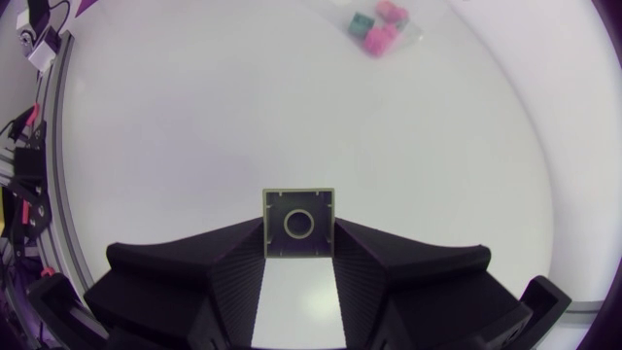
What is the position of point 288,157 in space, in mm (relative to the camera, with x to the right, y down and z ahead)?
(-14, -6, 217)

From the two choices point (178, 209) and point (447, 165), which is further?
point (447, 165)

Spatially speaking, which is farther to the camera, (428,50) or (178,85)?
(428,50)

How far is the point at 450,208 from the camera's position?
22.6 cm

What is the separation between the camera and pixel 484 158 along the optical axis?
254 millimetres

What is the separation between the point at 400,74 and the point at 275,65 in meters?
0.169

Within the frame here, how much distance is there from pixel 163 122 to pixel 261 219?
0.191 m

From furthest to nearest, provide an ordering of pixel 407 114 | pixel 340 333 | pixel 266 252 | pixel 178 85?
pixel 407 114, pixel 178 85, pixel 340 333, pixel 266 252

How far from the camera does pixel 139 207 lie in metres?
0.183

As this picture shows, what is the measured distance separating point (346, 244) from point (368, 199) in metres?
0.151

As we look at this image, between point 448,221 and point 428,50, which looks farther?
point 428,50

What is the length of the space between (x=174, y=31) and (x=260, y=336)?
400 mm

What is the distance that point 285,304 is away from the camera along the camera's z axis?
7.12 inches

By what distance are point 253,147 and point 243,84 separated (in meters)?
0.077

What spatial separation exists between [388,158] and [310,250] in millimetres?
171

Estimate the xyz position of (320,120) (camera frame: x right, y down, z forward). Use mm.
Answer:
(19, -46, 231)

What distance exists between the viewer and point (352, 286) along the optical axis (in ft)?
0.217

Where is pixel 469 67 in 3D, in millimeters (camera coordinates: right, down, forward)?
(324, -186, 306)

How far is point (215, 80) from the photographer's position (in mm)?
228

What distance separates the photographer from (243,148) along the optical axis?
21.3 cm

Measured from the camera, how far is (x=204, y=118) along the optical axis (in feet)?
0.707

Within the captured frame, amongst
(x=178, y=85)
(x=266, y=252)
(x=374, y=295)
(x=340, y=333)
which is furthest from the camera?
(x=178, y=85)

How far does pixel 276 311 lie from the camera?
0.584ft
